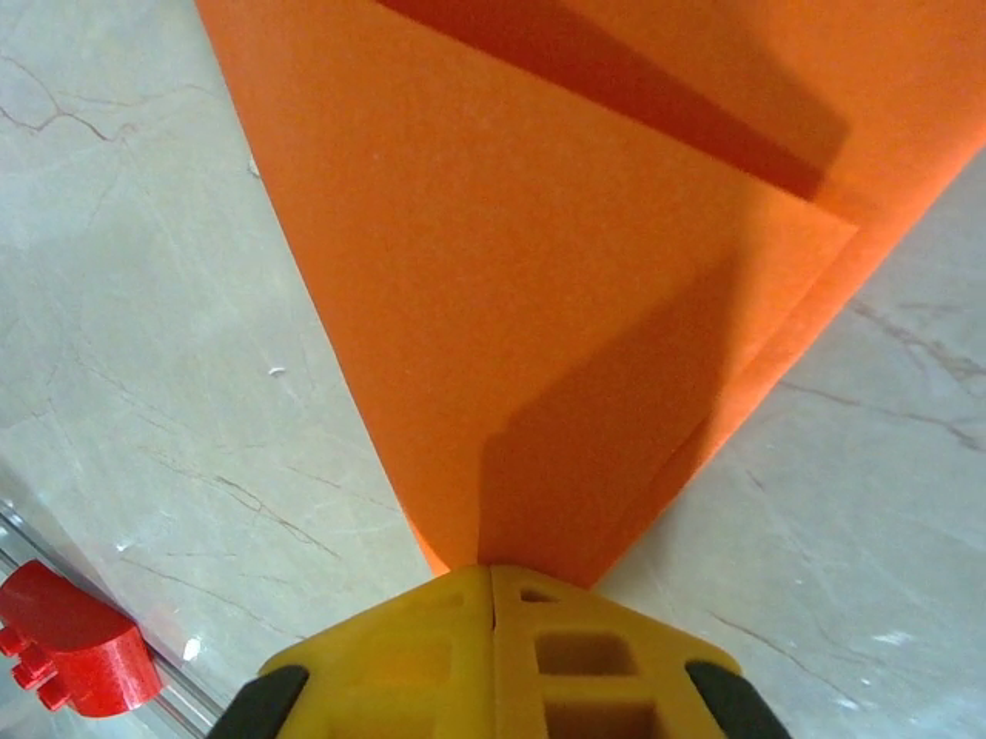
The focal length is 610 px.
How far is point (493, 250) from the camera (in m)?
0.064
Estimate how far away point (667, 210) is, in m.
0.053
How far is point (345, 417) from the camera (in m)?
0.095
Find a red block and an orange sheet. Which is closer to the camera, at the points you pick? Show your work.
Red block: at (83, 655), depth ≈ 18.5 cm
Orange sheet: at (576, 219), depth ≈ 5.8 cm
Comparison: 5.8 < 18.5
Closer: orange sheet
